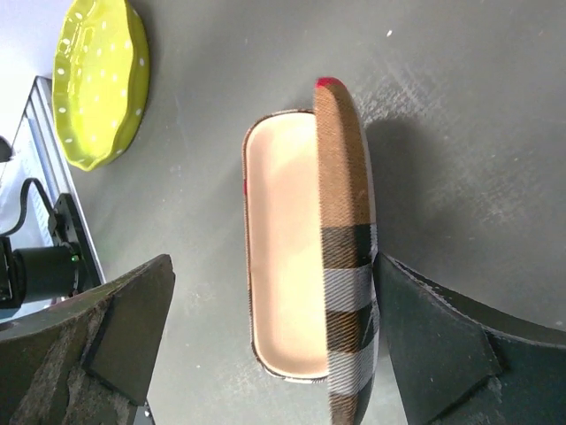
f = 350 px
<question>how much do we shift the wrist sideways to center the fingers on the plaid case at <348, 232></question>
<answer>Maybe 2.9 centimeters right.</answer>
